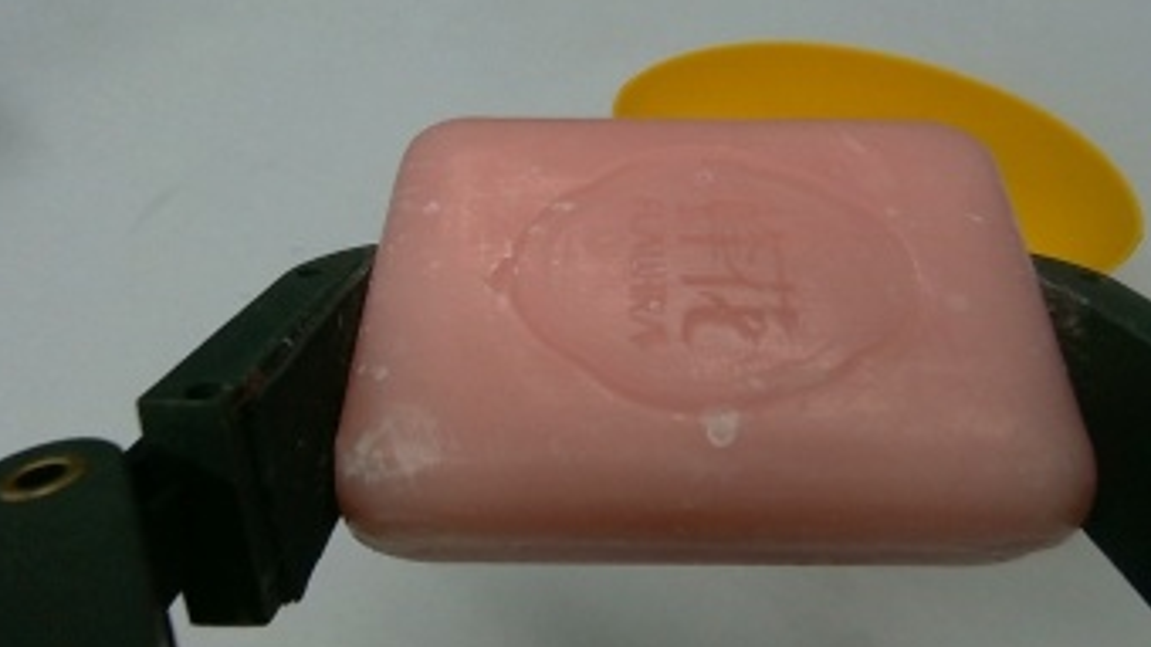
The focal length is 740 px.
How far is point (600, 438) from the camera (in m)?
0.069
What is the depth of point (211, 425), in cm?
6.2
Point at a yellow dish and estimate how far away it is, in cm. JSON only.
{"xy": [773, 79], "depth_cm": 21.0}
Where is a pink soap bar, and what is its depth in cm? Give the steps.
Position in the image: (709, 360)
Opposite edges: (361, 338), (1055, 345)
Size in pixels = √((1055 − 361)² + (345 − 338)²) = 694 px
True size ≈ 7.2 cm
Distance from the camera = focal length × true size / size in pixels = 740 × 7.2 / 694 = 7.7 cm
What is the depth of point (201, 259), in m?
0.261
